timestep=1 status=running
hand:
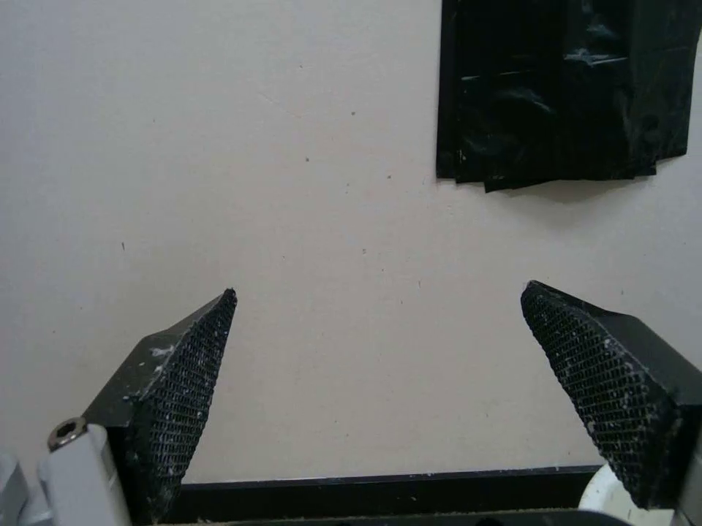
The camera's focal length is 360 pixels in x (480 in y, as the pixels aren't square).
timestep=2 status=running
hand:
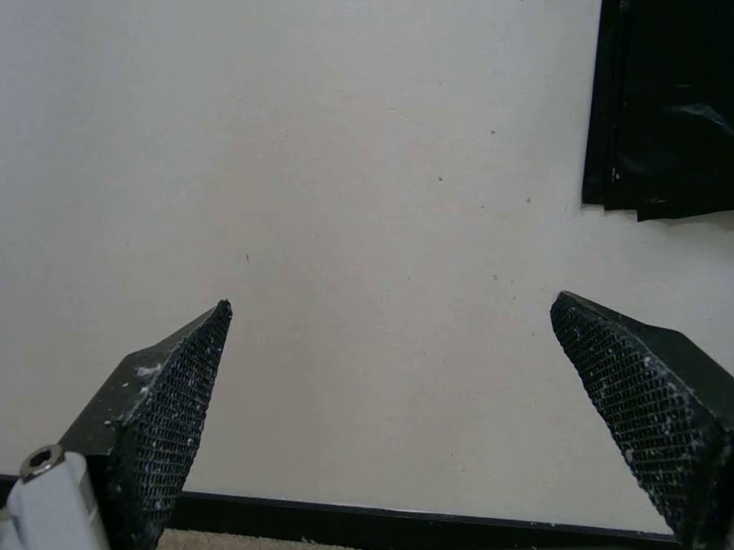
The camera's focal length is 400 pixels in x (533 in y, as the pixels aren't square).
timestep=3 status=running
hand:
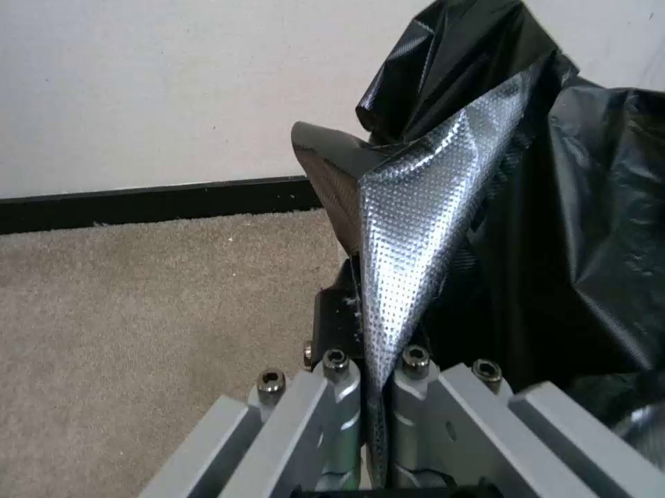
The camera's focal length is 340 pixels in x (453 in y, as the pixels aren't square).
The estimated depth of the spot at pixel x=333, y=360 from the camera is 4.1 in.
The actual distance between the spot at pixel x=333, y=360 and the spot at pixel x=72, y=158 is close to 23.6 in.
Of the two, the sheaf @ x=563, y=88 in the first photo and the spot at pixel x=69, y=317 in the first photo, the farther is the spot at pixel x=69, y=317 in the first photo.
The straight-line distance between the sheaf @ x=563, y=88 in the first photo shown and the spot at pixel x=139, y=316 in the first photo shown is 23.7 in.
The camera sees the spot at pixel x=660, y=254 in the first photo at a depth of 19.0 in.
